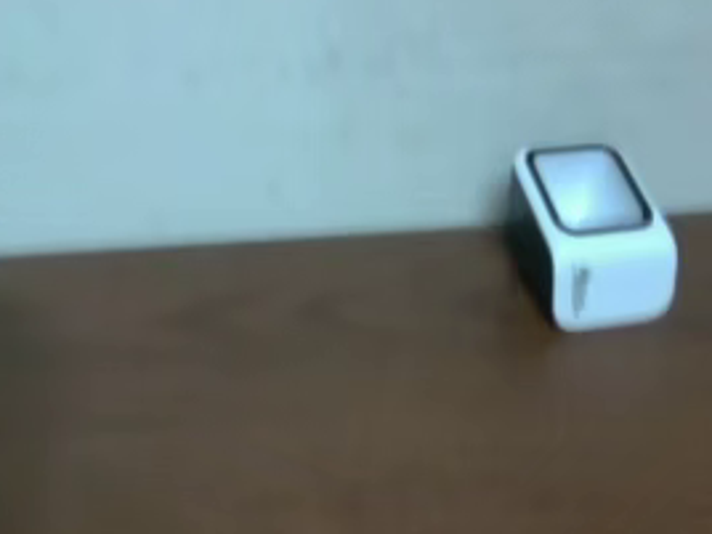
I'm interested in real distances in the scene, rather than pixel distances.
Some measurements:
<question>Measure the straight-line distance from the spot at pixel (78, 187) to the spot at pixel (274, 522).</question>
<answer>The straight-line distance between the spot at pixel (78, 187) and the spot at pixel (274, 522) is 12.7 inches.</answer>
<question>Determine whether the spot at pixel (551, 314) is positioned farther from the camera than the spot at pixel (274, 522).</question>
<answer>Yes.</answer>
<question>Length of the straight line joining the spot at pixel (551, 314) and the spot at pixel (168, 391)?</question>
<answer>The direct distance between the spot at pixel (551, 314) and the spot at pixel (168, 391) works out to 10.1 inches.</answer>
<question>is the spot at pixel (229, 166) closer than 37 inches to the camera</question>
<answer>Yes.</answer>
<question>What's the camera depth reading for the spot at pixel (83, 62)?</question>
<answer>The camera depth at the spot at pixel (83, 62) is 23.6 inches.</answer>
